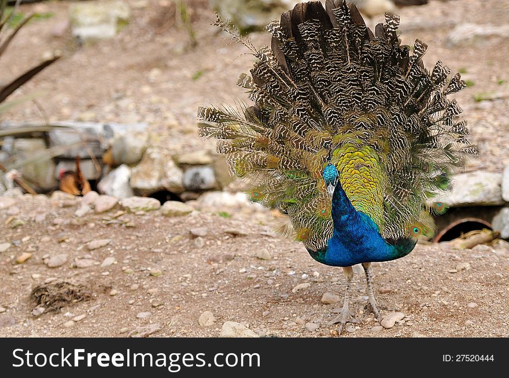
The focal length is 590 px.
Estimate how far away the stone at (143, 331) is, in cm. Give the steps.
Endpoints: (127, 334), (160, 328)
Actual span ≈ 24.6 cm
Span in the image = √((160 - 127)² + (334 - 328)²) = 34 px
Distance = focal length · actual span / span in the image = 590 · 24.6 / 34 = 426.9 cm
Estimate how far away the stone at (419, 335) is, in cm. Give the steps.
Endpoints: (410, 337), (427, 337)
Actual span ≈ 11.1 cm
Span in the image = 427 - 410 = 17 px
Distance = focal length · actual span / span in the image = 590 · 11.1 / 17 = 385.2 cm
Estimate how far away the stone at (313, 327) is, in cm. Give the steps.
Endpoints: (304, 325), (319, 327)
Actual span ≈ 10.7 cm
Span in the image = √((319 - 304)² + (327 - 325)²) = 15 px
Distance = focal length · actual span / span in the image = 590 · 10.7 / 15 = 420.9 cm
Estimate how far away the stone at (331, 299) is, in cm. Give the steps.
Endpoints: (320, 299), (340, 299)
Actual span ≈ 15.2 cm
Span in the image = 340 - 320 = 20 px
Distance = focal length · actual span / span in the image = 590 · 15.2 / 20 = 448.4 cm
